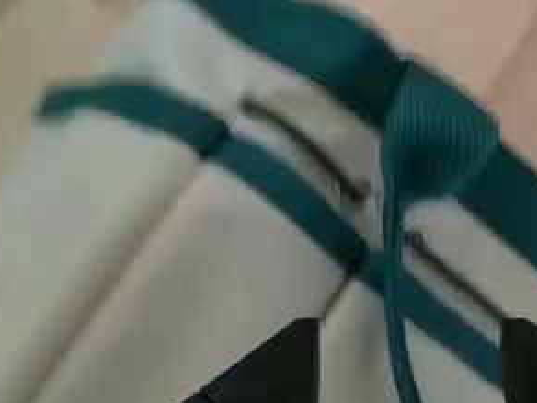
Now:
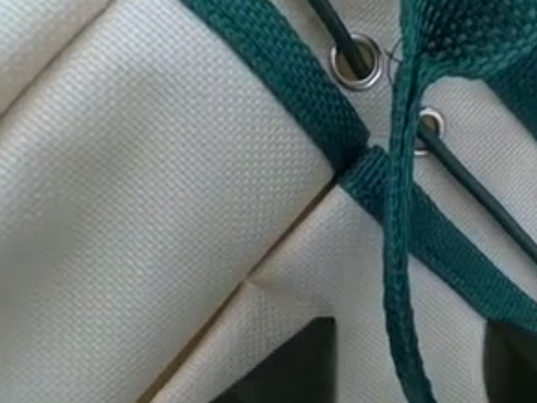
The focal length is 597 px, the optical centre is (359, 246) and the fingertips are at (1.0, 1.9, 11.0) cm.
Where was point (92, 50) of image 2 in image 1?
[178, 210]
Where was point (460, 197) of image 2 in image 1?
[443, 279]
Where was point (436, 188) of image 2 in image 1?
[424, 274]
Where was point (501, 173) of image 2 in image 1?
[471, 261]
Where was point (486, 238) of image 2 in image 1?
[464, 306]
